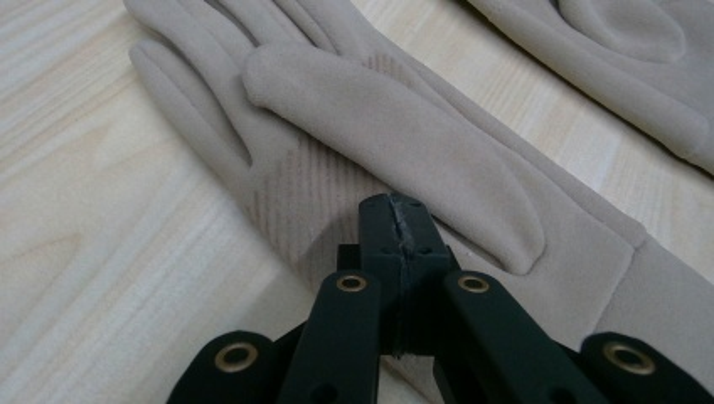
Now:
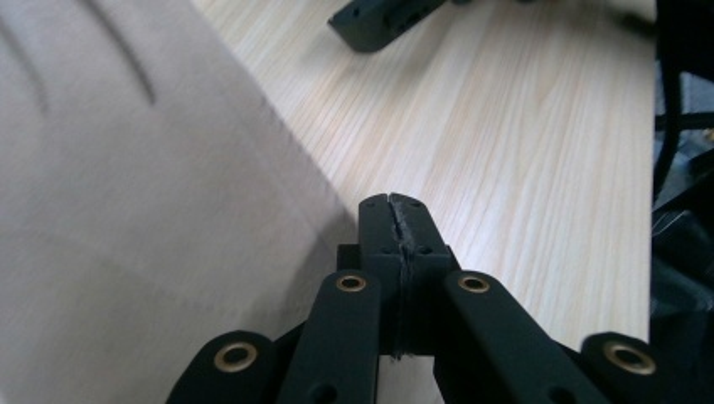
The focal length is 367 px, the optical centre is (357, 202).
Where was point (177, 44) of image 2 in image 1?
out of view
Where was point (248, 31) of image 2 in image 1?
out of view
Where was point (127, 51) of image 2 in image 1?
out of view
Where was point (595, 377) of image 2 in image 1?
on the gripper
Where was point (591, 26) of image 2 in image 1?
out of view
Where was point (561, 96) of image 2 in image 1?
out of view
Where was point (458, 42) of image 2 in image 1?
out of view
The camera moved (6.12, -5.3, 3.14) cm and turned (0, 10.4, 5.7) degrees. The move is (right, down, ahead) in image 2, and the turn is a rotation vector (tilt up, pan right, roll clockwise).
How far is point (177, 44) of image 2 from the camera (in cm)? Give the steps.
Same point in image 1: out of view, so can't triangulate
Estimated depth ≈ 14.3 cm
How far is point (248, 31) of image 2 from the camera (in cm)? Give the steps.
Same point in image 1: out of view, so can't triangulate
Estimated depth ≈ 15.5 cm
